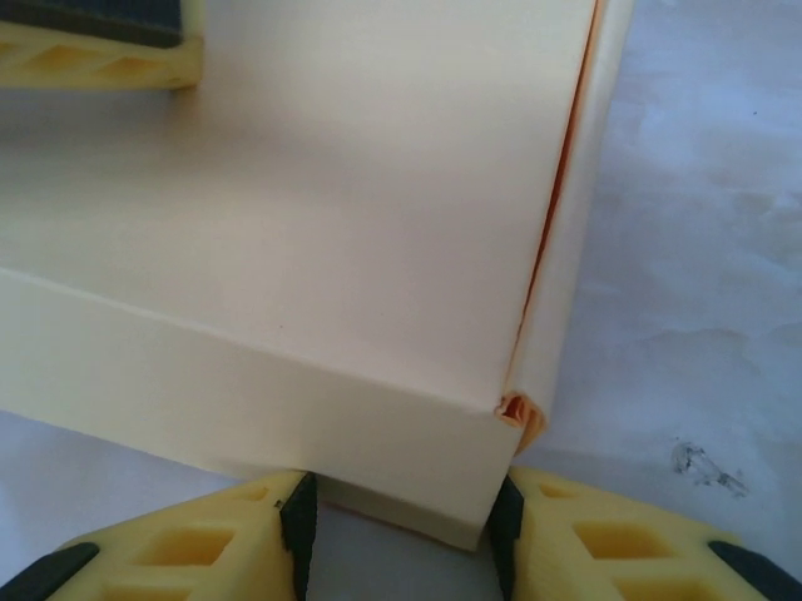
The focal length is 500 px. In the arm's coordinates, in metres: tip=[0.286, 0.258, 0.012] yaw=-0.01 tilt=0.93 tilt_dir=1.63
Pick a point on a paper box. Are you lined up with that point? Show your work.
Paper box: pixel (302, 262)
Spot straight below the gripper: (404, 491)
Gap right in the picture ≈ -0.012 m
Gap up in the picture ≈ 0.032 m
Picture right, in the arm's axes = (cos(yaw), sin(yaw)) = (cos(-0.01), sin(-0.01)) = (1.000, -0.010)
Picture up, in the arm's axes = (-sin(yaw), cos(yaw)) = (0.010, 1.000)
Move = gap right × picture right + gap up × picture up = -0.012 × (1.000, -0.010) + 0.032 × (0.010, 1.000) = (-0.012, 0.032) m
Target = tip + move = (0.286, 0.258) + (-0.012, 0.032) = (0.274, 0.290) m
Distance to move = √((-0.012)² + 0.032²) = 0.034 m
Lined up (within 0.02 m)? 0.034 ≥ 0.02, so no
